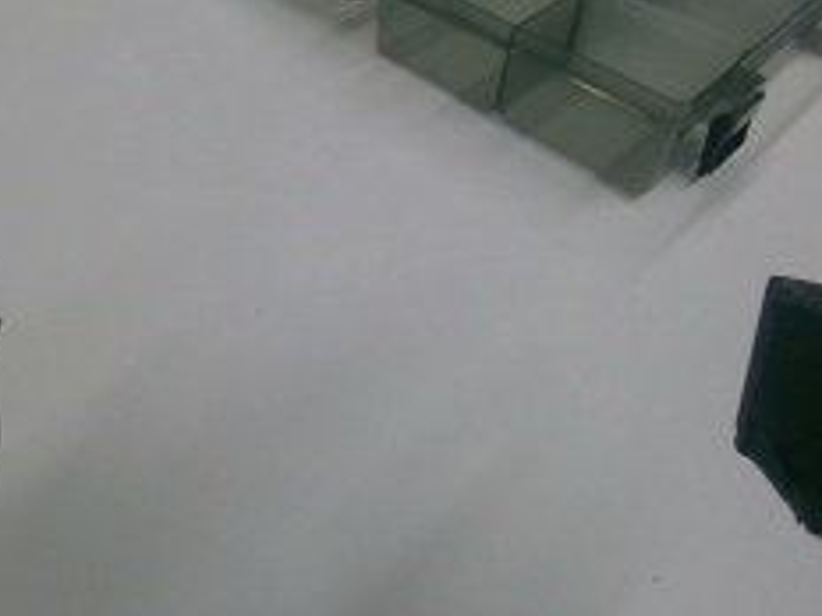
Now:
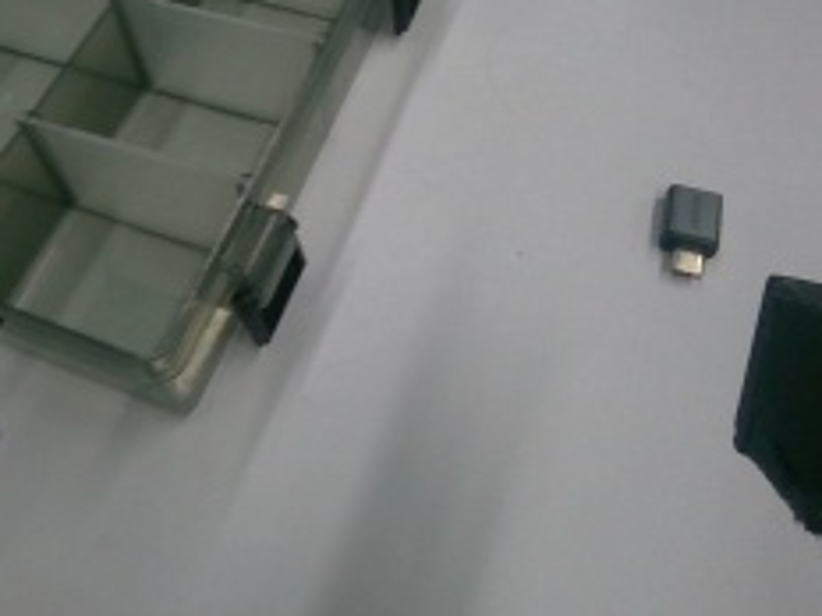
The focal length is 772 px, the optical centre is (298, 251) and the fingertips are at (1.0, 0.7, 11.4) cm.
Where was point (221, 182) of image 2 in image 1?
[726, 48]
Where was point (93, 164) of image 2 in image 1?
[615, 28]
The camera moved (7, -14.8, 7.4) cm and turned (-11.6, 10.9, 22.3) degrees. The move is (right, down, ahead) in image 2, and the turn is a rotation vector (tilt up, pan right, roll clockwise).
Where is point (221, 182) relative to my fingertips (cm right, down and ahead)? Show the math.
Same point in image 1: (726, 48)
Lens distortion: small
Corrected for the turn = (726, 48) rotated by (11.6, -10.9, -22.3) degrees = (446, -233)
Disparity in y = -233 - 182 = -415 px
Pixels from centre = -233 - 251 = -484 px
Depth = (focal length * move down - pixels from centre * move ahead) / disparity = (772 * (-14.8) - (-484) * 7.4) / (-415) = (-11425.6 - (-3581.6)) / (-415) = -7844 / (-415) = 18.9 cm
Right of the camera = (x - centre x) * depth / focal length = (221 - 298) * 18.9 / 772 = -1.9 cm
Down from the camera = (y - centre y) * depth / focal length = (182 - 251) * 18.9 / 772 = -1.7 cm
From the fingertips = (right, down, depth) - fingertips = (-1.9, -1.7, 18.9) - (1.0, 0.7, 11.4) = (-2.9, -2.4, 7.5) cm
Between the fingers? no
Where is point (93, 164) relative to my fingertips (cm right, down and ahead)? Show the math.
Same point in image 1: (615, 28)
Lens distortion: small
Corrected for the turn = (615, 28) rotated by (11.6, -10.9, -22.3) degrees = (337, -219)
Disparity in y = -219 - 164 = -383 px
Pixels from centre = -219 - 251 = -470 px
Depth = (focal length * move down - pixels from centre * move ahead) / disparity = (772 * (-14.8) - (-470) * 7.4) / (-383) = (-11425.6 - (-3478)) / (-383) = -7947.6 / (-383) = 20.8 cm
Right of the camera = (x - centre x) * depth / focal length = (93 - 298) * 20.8 / 772 = -5.5 cm
Down from the camera = (y - centre y) * depth / focal length = (164 - 251) * 20.8 / 772 = -2.3 cm
From the fingertips = (right, down, depth) - fingertips = (-5.5, -2.3, 20.8) - (1.0, 0.7, 11.4) = (-6.5, -3.0, 9.4) cm
Between the fingers? no
